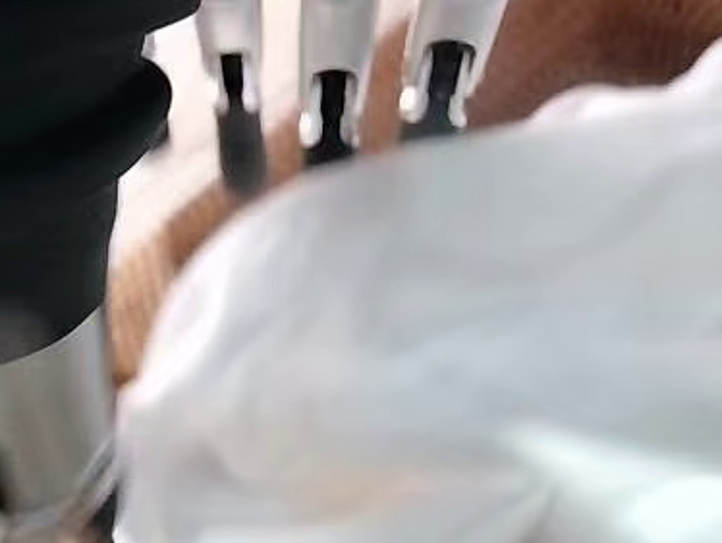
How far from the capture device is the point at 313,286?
109 mm

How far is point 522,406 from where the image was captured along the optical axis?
11.5 cm

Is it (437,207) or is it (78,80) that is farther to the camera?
(437,207)

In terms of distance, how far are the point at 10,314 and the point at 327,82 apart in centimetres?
11.1

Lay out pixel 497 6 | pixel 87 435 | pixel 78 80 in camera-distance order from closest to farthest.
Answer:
1. pixel 78 80
2. pixel 87 435
3. pixel 497 6

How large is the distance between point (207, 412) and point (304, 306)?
2.5cm

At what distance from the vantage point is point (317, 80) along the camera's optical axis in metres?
0.156

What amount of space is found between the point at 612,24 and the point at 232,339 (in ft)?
1.220

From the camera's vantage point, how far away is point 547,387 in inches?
4.55

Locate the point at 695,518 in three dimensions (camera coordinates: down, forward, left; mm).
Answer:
(43, 118, -56)

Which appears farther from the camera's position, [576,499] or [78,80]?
[576,499]

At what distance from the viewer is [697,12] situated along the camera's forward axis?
0.359 metres

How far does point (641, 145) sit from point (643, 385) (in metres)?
0.042

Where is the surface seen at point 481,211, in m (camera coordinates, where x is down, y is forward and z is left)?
(-0.011, 0.115, -0.021)

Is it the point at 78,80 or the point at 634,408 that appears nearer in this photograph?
the point at 78,80

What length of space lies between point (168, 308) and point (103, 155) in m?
0.059

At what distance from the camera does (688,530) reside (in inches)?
4.66

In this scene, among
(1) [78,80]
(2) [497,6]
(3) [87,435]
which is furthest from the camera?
(2) [497,6]

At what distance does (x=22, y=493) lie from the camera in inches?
3.51

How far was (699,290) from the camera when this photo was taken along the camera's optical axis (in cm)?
12.1

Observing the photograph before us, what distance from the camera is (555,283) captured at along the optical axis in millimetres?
118

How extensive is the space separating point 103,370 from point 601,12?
0.392 meters

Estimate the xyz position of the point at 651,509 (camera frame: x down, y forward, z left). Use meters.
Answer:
(0.041, 0.116, -0.048)
